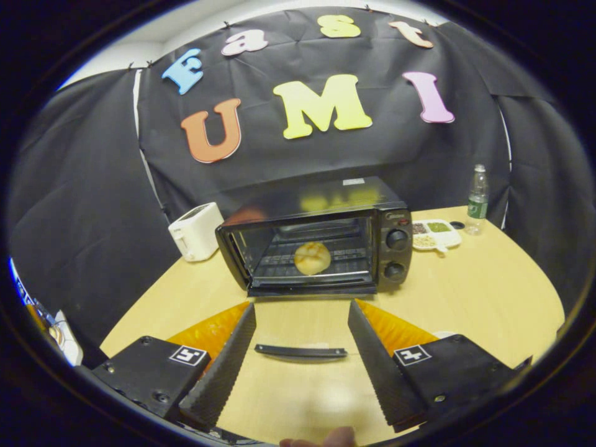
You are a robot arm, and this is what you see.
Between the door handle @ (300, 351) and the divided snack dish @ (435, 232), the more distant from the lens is the divided snack dish.
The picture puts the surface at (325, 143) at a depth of 0.717 meters.
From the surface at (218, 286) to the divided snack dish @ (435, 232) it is 0.592 meters.
